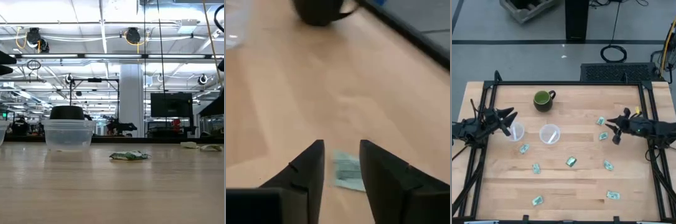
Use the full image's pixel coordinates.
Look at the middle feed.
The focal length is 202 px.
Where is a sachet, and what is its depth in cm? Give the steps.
Position in the image: (347, 171)
Edge pixels: (347, 152), (350, 188)
Size in the image = sqrt((350 - 347)^2 + (188 - 152)^2) = 36 px
Real size ≈ 3.5 cm
Depth = focal length * real size / size in the image = 202 * 3.5 / 36 = 19.6 cm
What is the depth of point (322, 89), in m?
0.26
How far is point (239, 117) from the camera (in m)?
0.21
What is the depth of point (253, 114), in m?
0.22
